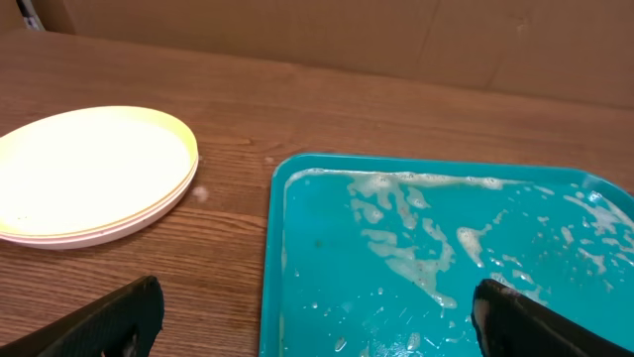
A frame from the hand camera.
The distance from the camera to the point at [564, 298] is 26.9 cm.
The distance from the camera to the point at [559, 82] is 58.1 cm.
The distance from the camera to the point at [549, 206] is 35.7 cm.
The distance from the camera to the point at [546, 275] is 28.5 cm.
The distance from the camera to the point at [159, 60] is 53.3 cm.
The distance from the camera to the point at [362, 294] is 25.2 cm.
